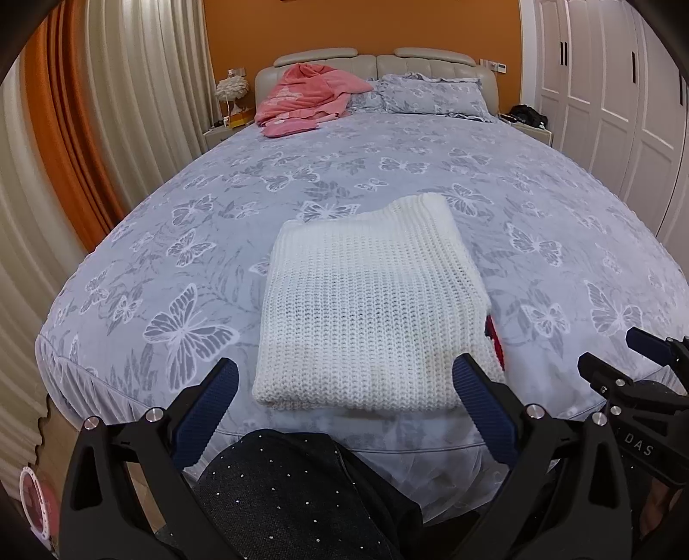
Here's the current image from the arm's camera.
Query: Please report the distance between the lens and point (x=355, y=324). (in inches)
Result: 8.6 in from the camera.
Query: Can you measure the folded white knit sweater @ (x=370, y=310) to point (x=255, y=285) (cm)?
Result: roughly 18.3 cm
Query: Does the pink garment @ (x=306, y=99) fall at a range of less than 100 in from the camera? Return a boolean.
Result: true
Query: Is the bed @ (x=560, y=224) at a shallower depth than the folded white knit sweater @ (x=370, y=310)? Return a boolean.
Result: false
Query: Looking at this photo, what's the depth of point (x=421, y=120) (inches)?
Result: Around 43.8 in.
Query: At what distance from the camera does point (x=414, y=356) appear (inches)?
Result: 7.7 in, roughly.
